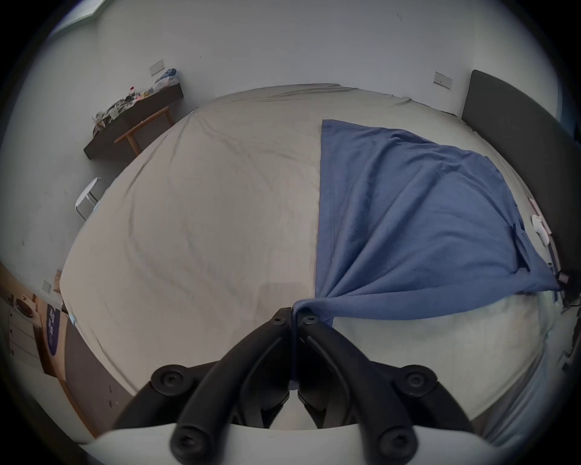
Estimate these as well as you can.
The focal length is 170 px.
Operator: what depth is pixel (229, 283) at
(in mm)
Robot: 193 mm
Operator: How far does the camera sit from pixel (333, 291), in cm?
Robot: 16.1 cm
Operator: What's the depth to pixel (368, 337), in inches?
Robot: 5.7 in
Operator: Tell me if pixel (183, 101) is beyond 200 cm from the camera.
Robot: nope
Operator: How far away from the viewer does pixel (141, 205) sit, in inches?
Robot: 11.8 in
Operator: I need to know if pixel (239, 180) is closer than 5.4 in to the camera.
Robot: nope
